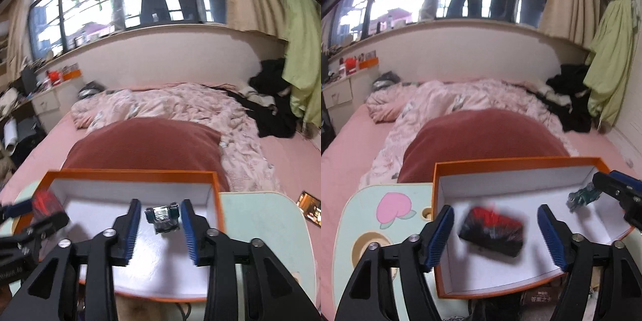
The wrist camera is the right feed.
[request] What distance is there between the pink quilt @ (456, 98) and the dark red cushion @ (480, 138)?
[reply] 320 mm.
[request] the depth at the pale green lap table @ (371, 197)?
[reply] 189 mm.
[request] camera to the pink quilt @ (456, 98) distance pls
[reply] 495 mm.
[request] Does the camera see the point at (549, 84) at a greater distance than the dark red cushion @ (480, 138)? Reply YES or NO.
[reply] YES.
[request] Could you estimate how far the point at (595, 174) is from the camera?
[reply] 134 mm.
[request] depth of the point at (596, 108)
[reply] 772 mm.
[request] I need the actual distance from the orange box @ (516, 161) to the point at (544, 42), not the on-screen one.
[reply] 1302 mm.
